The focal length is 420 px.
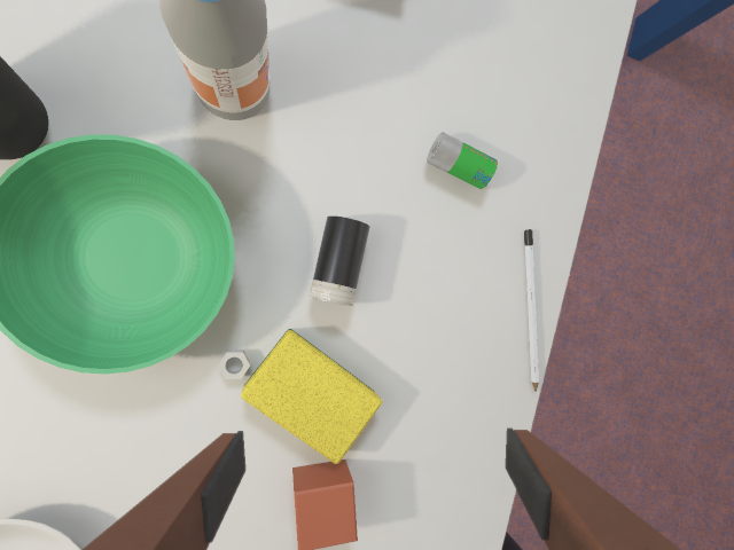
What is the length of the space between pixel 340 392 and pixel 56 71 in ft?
0.98

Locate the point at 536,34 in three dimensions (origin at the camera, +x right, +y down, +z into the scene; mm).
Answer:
(148, -210, 367)

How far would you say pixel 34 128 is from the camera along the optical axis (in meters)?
0.27

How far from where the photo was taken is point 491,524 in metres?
0.35

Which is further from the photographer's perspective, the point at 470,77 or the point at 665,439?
the point at 665,439

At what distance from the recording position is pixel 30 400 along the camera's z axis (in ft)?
0.93

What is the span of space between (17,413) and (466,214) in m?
0.35

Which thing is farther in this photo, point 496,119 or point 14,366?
point 496,119

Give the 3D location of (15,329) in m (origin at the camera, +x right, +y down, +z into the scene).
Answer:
(-0.208, 0.032, 0.248)

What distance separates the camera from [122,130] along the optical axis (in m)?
0.30

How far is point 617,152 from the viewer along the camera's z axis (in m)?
1.37

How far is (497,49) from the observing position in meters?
0.36

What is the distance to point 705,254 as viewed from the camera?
1435mm

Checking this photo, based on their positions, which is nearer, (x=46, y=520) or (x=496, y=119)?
(x=46, y=520)

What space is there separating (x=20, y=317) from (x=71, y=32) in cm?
19.9

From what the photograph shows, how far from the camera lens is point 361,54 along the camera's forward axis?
0.34m

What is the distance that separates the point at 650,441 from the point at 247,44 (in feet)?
5.46
